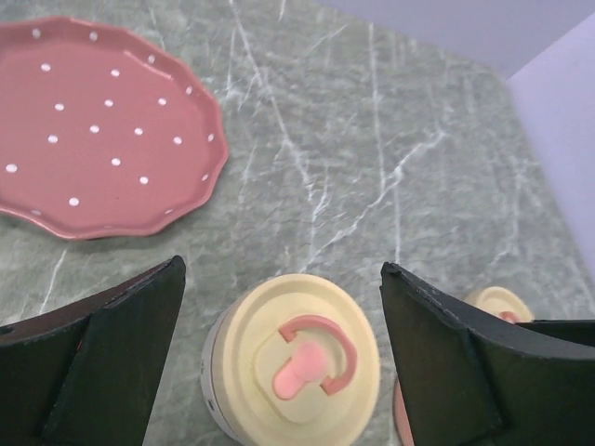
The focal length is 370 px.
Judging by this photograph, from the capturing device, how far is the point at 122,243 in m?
0.270

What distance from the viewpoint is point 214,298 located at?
11.29 inches

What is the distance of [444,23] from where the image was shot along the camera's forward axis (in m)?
0.599

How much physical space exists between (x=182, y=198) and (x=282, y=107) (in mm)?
171

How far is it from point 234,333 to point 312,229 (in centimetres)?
16.0

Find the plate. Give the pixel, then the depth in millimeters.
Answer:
[94, 139], 281 millimeters

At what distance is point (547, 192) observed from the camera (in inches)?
24.60

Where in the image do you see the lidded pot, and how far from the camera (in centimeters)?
(294,361), 22.9 centimeters

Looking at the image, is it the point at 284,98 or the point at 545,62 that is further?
the point at 545,62

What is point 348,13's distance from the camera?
54.4cm

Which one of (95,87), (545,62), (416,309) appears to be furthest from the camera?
(545,62)

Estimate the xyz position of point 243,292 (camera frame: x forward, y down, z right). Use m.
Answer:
(0.300, 0.055, -0.044)

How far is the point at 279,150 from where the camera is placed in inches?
14.82

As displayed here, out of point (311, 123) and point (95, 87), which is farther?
point (311, 123)

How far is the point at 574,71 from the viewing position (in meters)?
0.653

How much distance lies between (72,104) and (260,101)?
0.180m

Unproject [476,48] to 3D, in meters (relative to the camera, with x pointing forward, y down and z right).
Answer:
(0.666, -0.327, 0.333)

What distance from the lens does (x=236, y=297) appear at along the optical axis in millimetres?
295

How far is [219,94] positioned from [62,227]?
201 mm
